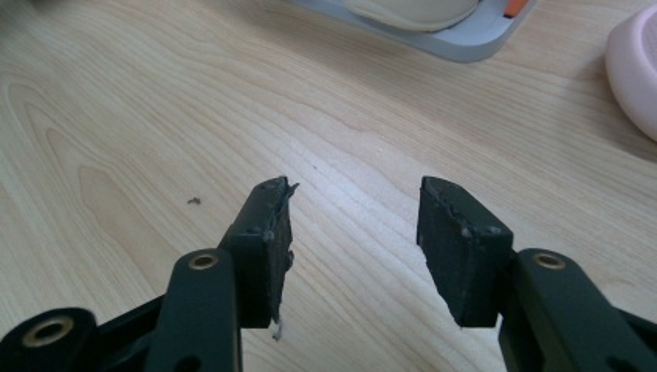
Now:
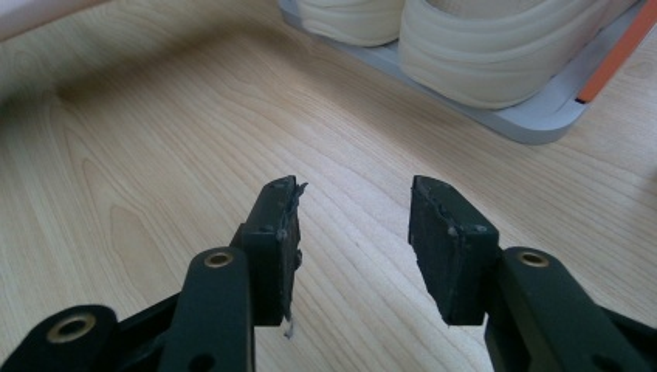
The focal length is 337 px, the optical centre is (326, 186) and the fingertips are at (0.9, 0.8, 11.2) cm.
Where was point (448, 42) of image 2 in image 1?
out of view
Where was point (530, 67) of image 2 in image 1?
out of view
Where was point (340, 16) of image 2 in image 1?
out of view
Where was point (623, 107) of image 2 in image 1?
[549, 21]
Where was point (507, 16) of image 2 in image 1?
out of view
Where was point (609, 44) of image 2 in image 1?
out of view
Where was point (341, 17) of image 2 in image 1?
out of view
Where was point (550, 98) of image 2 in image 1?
[482, 17]
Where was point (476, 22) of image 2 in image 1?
out of view
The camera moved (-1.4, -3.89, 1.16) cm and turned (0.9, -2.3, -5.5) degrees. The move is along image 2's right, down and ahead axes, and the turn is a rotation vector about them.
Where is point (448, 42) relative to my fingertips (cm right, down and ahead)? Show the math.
Match in image 1: out of view, so can't triangulate
Depth by eye: about 15.9 cm
Right of the camera = (x - centre x) * depth / focal length = (448 - 326) * 15.9 / 337 = 5.8 cm
Down from the camera = (y - centre y) * depth / focal length = (42 - 186) * 15.9 / 337 = -6.8 cm
Offset = (right, down, depth) - fingertips = (5.8, -6.8, 15.9) - (0.9, 0.8, 11.2) = (4.9, -7.6, 4.7) cm
Between the fingers? no
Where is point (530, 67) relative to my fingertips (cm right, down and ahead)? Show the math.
Match in image 1: out of view, so can't triangulate
Depth by eye: about 16.1 cm
Right of the camera = (x - centre x) * depth / focal length = (530 - 326) * 16.1 / 337 = 9.7 cm
Down from the camera = (y - centre y) * depth / focal length = (67 - 186) * 16.1 / 337 = -5.7 cm
Offset = (right, down, depth) - fingertips = (9.7, -5.7, 16.1) - (0.9, 0.8, 11.2) = (8.8, -6.5, 4.9) cm
Between the fingers? no
